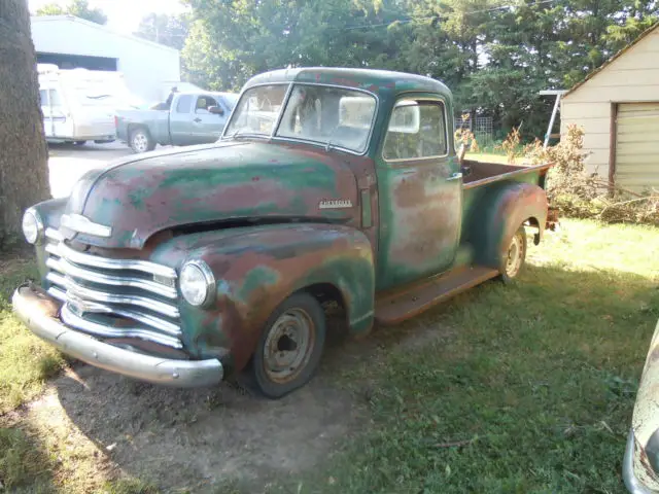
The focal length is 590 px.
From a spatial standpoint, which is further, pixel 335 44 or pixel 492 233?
pixel 335 44

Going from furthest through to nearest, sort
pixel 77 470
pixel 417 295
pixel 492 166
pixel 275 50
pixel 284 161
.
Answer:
pixel 275 50 → pixel 492 166 → pixel 417 295 → pixel 284 161 → pixel 77 470

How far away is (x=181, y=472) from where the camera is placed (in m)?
3.01

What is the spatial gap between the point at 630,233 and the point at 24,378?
24.6 feet

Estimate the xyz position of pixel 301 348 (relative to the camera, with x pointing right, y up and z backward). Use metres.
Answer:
(-0.18, -0.63, -3.68)

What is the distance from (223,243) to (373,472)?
4.62 ft

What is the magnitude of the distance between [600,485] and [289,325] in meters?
1.83

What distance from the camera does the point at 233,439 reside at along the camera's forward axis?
329cm

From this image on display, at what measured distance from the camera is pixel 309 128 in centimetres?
441

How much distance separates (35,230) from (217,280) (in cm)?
175

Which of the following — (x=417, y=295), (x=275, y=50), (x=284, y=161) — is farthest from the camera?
(x=275, y=50)

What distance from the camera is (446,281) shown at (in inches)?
199

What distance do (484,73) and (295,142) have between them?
20.8m

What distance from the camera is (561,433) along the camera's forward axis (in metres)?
3.30

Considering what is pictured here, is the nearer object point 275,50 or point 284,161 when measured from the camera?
point 284,161

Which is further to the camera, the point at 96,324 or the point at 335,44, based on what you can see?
the point at 335,44

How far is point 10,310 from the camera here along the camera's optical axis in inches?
195

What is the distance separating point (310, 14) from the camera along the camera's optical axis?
27078mm

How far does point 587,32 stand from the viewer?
72.4 feet

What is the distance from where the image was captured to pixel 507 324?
16.0 ft

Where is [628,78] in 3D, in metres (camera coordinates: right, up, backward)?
(4.89, 2.75, -9.68)

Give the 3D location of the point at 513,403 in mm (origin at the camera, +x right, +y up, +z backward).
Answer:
(1136, -970, -3656)

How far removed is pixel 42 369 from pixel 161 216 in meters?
1.54
